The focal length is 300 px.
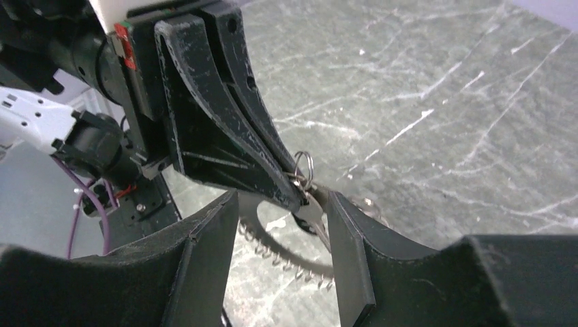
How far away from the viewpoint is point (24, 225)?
0.534 meters

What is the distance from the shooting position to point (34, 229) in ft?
1.720

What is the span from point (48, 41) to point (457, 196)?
18.05 inches

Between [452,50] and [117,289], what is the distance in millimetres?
604

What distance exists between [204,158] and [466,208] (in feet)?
1.196

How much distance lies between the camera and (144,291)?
0.056m

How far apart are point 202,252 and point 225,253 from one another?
0.102 ft

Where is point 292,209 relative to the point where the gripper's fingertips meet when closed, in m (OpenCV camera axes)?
(0.005, 0.011, 0.039)

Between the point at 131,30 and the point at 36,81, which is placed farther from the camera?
the point at 36,81

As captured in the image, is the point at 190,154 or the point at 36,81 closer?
the point at 190,154

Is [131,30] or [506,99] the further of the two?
[506,99]

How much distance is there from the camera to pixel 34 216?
538 millimetres

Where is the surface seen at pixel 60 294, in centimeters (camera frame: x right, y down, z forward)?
(-3.2, 1.8, 4.0)

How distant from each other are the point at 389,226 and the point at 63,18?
0.396 metres

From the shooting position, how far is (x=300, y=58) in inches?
23.08

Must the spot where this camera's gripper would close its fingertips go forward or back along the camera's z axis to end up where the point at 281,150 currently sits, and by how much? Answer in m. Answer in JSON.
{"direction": "forward", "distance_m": 0.031}

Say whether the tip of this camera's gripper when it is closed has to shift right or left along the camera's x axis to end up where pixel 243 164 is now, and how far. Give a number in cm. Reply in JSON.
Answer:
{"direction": "left", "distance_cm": 2.5}

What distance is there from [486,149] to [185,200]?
0.472m

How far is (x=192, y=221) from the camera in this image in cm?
10.3

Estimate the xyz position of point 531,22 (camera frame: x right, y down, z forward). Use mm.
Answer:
(417, -246, 513)

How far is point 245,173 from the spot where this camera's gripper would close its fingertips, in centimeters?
4.5

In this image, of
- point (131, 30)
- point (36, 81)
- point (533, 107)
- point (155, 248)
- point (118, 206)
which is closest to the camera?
point (155, 248)

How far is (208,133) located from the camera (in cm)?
18.0

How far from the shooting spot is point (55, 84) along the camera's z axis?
0.224 metres

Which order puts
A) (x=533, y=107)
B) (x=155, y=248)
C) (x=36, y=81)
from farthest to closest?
(x=533, y=107) → (x=36, y=81) → (x=155, y=248)

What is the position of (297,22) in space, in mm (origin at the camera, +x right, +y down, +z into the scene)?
(7, -301, 636)

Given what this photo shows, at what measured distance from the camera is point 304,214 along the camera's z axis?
0.633ft
